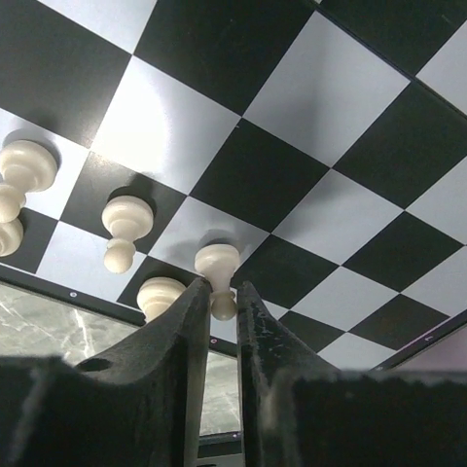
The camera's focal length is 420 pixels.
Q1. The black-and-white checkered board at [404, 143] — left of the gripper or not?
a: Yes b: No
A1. b

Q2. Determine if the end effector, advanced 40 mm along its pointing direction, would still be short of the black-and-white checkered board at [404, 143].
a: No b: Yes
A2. a

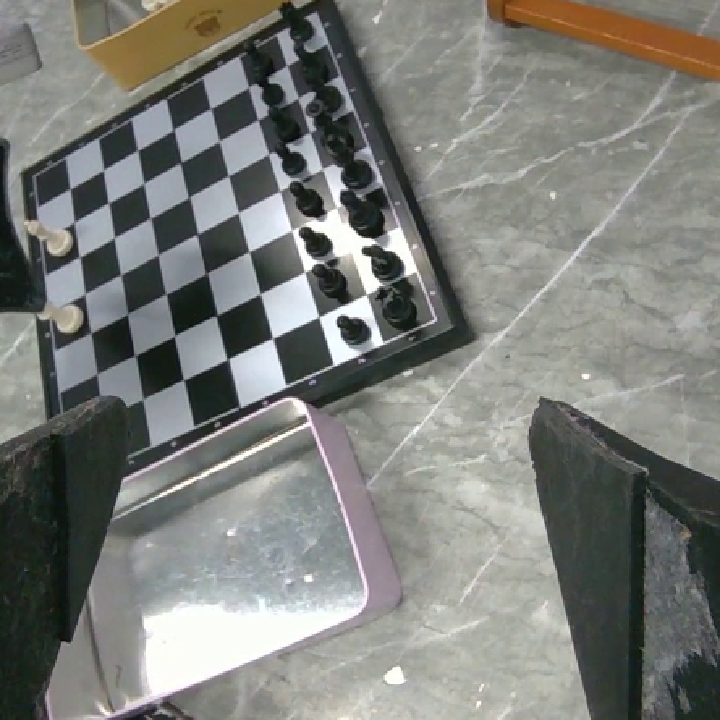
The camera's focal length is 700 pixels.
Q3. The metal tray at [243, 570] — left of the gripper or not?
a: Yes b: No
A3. a

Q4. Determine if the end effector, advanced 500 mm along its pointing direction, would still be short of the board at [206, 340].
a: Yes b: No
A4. b

